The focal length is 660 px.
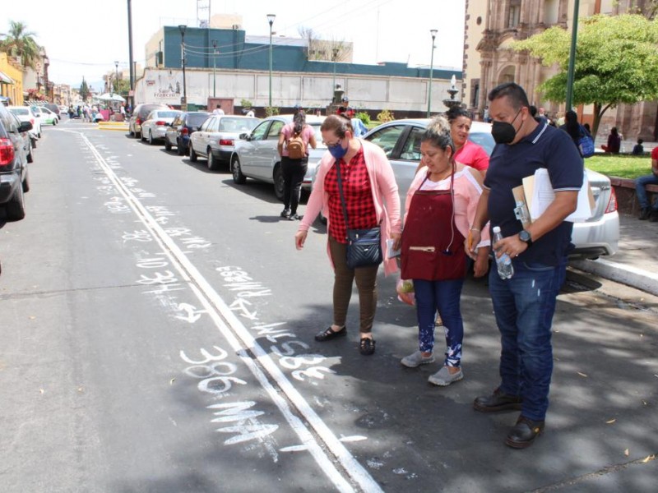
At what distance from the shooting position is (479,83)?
48844 mm

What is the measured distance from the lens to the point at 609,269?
7.61 m

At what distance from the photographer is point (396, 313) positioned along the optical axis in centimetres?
617

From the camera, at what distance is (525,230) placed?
11.6 feet

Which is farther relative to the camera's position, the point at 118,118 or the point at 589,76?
the point at 118,118

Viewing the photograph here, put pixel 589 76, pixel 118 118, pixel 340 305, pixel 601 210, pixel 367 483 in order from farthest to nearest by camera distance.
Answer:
pixel 118 118, pixel 589 76, pixel 601 210, pixel 340 305, pixel 367 483

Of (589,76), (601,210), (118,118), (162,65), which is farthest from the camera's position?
(162,65)

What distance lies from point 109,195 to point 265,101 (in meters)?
52.0

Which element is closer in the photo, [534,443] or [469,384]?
[534,443]

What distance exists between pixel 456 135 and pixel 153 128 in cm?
2352

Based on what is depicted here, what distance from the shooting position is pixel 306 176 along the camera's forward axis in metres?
11.9

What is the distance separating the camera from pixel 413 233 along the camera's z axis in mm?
4480

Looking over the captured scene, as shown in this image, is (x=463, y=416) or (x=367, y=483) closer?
(x=367, y=483)

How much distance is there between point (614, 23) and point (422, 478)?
21.5 m

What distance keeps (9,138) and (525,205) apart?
29.5 ft

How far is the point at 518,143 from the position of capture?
3.62 meters

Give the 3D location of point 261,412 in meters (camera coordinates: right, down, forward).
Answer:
(-0.42, 1.04, 4.14)

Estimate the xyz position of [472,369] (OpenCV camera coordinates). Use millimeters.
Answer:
(1061, 909, 4898)

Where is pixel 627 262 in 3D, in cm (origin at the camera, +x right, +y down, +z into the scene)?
(356, 19, 789)

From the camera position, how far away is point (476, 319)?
6051 millimetres

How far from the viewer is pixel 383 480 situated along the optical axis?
11.2 feet

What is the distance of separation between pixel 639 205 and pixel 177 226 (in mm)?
7336

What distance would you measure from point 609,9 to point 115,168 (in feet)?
97.1
